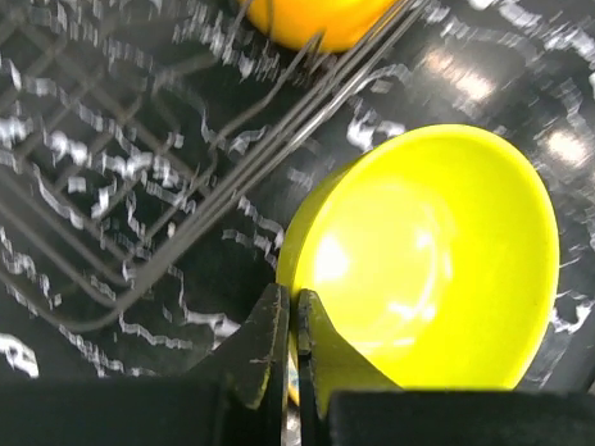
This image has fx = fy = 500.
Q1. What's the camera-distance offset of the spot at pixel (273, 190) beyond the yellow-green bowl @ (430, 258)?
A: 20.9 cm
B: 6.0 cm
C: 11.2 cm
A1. C

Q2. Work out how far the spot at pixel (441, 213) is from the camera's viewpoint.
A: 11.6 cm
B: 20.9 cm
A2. B

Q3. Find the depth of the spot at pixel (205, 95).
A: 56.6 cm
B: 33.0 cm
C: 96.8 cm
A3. B

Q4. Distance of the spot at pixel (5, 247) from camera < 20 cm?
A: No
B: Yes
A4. A

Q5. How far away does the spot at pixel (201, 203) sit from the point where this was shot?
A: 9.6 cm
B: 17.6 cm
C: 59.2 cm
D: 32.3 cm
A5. D

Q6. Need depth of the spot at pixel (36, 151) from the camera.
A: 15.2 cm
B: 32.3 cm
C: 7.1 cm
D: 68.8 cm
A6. B

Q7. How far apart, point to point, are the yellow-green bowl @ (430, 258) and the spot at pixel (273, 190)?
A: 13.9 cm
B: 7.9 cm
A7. A

